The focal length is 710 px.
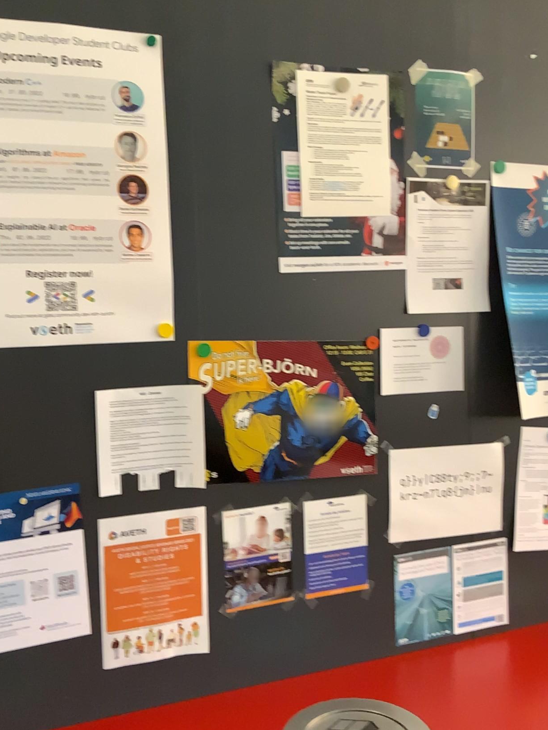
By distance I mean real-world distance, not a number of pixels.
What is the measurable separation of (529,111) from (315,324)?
730 mm

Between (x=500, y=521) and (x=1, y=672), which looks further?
(x=500, y=521)

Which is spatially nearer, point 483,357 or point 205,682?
point 205,682

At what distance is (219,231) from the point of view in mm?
1419

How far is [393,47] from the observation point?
151cm

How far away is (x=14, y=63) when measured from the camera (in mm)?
1263

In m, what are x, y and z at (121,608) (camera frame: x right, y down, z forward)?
(-0.30, 0.48, 1.40)

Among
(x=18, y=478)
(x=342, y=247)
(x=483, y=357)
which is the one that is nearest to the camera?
(x=18, y=478)

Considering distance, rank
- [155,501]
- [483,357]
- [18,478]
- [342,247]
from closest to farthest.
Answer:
[18,478], [155,501], [342,247], [483,357]

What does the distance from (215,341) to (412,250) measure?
0.49 m

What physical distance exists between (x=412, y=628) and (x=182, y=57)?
4.35ft

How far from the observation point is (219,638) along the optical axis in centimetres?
148

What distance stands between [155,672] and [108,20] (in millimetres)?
1258

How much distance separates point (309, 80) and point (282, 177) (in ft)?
0.68

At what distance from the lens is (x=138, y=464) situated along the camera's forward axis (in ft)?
4.58

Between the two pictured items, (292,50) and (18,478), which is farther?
(292,50)

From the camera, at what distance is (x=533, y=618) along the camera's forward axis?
68.6 inches

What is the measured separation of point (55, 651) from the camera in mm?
1367

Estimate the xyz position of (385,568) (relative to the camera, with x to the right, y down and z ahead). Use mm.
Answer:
(251, 456, 1600)

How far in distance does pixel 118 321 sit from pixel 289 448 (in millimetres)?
440

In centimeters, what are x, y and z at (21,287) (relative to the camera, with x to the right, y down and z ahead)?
(-46, -14, 130)

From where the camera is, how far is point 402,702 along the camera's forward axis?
4.66ft

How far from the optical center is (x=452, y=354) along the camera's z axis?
63.6 inches
